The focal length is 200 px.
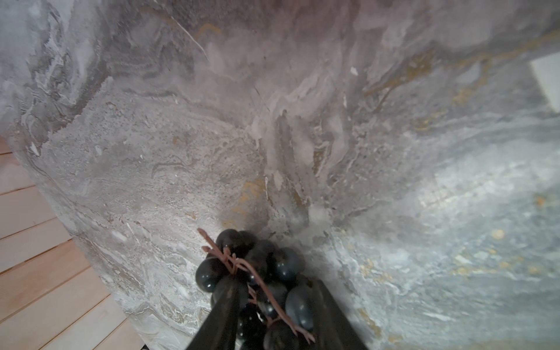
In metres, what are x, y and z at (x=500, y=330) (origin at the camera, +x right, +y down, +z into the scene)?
(0.112, 0.069, 0.097)

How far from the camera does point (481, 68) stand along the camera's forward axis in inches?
2.75

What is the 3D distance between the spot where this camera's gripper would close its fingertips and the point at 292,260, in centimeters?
2.5

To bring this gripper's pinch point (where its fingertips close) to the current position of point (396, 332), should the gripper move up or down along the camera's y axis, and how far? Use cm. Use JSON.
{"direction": "down", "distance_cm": 3.9}

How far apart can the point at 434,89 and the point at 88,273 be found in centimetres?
60.6

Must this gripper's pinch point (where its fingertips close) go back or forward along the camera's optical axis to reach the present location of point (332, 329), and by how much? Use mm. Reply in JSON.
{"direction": "back", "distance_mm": 29}

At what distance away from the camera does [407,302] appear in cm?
11.4

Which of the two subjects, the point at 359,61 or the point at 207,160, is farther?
the point at 207,160

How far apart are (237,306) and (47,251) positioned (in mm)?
515

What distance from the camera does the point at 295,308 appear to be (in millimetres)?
101

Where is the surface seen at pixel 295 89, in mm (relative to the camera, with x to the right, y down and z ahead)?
(11, -43, 99)

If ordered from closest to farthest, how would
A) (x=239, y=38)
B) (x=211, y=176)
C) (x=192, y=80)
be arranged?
(x=239, y=38), (x=192, y=80), (x=211, y=176)

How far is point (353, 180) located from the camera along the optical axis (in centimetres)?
10.3

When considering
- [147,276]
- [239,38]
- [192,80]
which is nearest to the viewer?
[239,38]

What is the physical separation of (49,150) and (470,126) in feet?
1.363

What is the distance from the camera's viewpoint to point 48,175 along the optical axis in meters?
0.292

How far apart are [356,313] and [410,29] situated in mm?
149

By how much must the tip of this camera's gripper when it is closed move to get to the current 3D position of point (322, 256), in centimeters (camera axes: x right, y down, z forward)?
(3.2, -0.4, 3.4)

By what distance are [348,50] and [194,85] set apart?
91 millimetres

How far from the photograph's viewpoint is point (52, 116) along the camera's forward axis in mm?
222

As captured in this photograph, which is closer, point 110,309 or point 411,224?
point 411,224

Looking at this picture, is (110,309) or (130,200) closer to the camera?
(130,200)

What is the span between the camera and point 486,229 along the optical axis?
85mm

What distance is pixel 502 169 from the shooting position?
0.077 metres

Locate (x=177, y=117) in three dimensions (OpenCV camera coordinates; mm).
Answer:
(-70, -42, 141)

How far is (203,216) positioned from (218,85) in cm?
9.9

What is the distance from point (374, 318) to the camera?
5.03 inches
